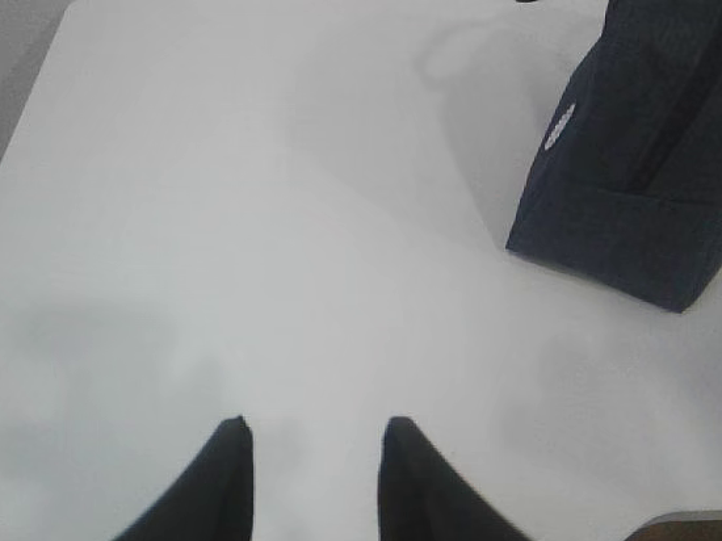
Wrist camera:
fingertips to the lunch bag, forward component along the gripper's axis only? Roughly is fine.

18 centimetres

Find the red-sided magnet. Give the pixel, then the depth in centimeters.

I can't see the red-sided magnet here.

